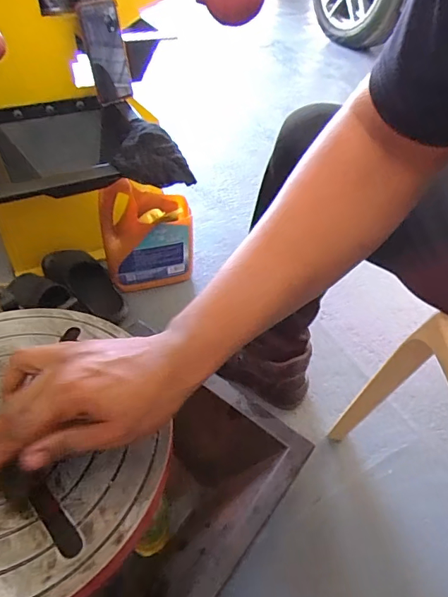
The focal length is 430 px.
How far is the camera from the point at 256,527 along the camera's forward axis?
52.0 cm

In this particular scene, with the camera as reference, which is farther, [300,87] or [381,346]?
[300,87]

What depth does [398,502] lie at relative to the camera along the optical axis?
28.40 inches

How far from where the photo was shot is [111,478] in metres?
0.346

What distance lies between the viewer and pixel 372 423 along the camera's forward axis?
807mm

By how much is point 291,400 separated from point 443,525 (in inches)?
12.36

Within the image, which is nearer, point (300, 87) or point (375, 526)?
point (375, 526)

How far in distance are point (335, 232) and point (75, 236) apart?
0.856 m

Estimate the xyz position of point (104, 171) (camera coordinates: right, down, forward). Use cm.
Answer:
(-19.5, -20.9, 70.0)

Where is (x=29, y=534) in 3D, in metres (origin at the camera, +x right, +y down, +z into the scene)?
(-0.142, 0.172, 0.316)

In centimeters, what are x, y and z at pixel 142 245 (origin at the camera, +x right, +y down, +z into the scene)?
(-18.1, -11.9, 94.8)

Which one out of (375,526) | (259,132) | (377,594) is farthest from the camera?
(259,132)

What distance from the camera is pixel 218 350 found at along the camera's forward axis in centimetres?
32.8

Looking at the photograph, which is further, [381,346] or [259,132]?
[259,132]

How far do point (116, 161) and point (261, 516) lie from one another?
571mm

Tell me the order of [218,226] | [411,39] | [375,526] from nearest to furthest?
[411,39] → [375,526] → [218,226]

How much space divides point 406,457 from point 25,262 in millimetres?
938

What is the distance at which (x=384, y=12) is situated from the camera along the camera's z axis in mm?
2080

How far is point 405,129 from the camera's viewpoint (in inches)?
10.95

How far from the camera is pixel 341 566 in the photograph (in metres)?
0.658

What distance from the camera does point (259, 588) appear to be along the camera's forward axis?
2.092 feet

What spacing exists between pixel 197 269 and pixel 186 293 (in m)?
0.081

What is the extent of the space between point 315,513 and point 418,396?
0.333 metres
